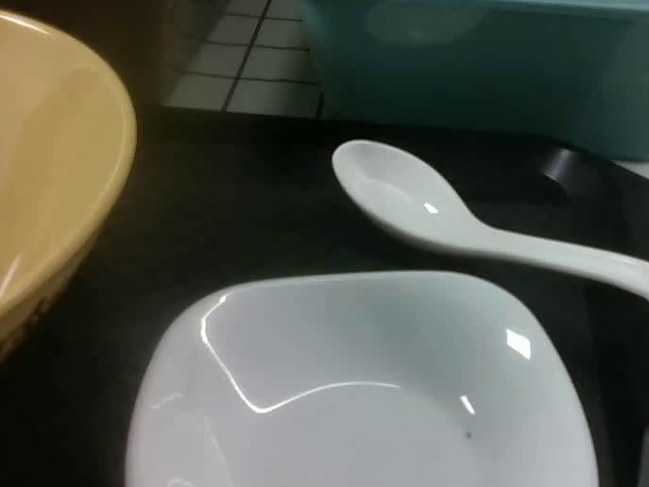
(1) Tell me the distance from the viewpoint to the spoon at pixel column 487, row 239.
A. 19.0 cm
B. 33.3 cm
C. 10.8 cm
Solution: B
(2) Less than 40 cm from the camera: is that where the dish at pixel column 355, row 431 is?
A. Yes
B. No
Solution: A
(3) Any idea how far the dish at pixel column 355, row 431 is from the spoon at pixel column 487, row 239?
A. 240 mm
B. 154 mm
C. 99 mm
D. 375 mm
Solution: C
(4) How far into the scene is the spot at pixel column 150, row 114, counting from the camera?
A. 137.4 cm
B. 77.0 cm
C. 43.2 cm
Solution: C
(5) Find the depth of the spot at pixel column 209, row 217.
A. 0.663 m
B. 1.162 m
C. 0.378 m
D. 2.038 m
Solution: C
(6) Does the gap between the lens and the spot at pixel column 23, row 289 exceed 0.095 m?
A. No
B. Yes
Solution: B
